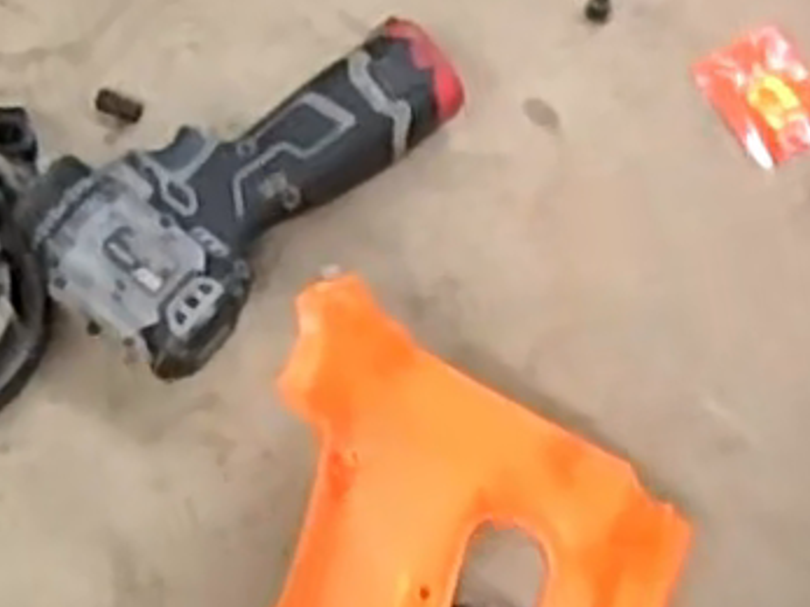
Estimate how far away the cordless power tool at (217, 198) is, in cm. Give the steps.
Opposite edges: (41, 272), (464, 96)
True size across the view ≈ 20.6 cm
Size in pixels = √((464 − 41)² + (272 − 96)²) = 458 px
Focal length ≈ 1590 px
Distance = focal length × true size / size in pixels = 1590 × 20.6 / 458 = 71.5 cm
